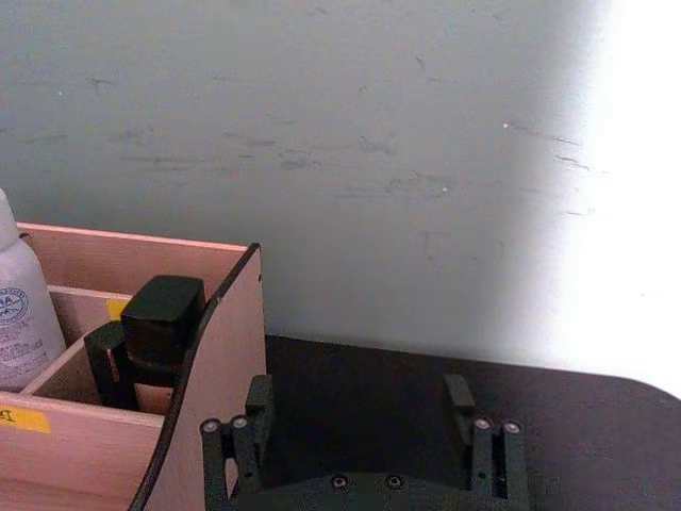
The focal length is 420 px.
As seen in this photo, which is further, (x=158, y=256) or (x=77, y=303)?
(x=158, y=256)

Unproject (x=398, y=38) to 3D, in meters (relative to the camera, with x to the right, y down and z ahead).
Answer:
(0.042, -0.150, 0.287)

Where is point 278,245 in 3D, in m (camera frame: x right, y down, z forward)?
(-0.053, -0.009, 0.374)

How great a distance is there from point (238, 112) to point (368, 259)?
0.160 m

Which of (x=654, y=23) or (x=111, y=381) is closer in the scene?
(x=111, y=381)

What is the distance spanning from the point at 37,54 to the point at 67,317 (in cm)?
22.2

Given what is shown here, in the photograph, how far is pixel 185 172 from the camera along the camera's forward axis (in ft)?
1.160

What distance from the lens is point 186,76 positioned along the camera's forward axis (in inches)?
12.46

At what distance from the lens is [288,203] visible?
354 millimetres

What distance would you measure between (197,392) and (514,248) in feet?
0.885

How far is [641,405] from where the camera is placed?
34.0 centimetres

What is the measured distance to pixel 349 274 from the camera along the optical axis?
37.7 centimetres

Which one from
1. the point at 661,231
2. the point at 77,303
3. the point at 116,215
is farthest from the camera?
the point at 116,215

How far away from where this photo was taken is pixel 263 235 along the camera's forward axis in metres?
0.371

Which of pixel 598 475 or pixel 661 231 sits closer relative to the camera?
pixel 598 475

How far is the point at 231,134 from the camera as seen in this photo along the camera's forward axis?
1.093ft

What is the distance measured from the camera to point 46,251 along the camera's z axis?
0.290 meters

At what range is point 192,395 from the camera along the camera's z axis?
0.190m

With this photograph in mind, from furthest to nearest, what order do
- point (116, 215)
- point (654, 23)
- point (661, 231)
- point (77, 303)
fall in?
point (116, 215) > point (661, 231) > point (654, 23) > point (77, 303)

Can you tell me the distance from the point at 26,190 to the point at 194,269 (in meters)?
0.230

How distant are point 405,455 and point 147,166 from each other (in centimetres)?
30.8

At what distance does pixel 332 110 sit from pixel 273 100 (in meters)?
0.045

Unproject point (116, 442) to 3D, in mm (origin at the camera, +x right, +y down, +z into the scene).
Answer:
(-101, 85, 190)
